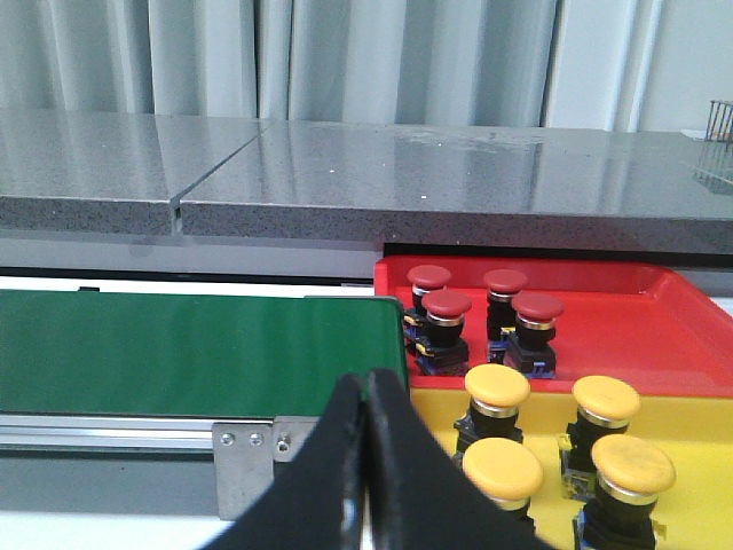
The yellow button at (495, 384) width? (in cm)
3.8 centimetres
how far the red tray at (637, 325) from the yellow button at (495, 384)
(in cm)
29.8 centimetres
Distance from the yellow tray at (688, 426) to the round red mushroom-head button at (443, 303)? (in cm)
19.0 centimetres
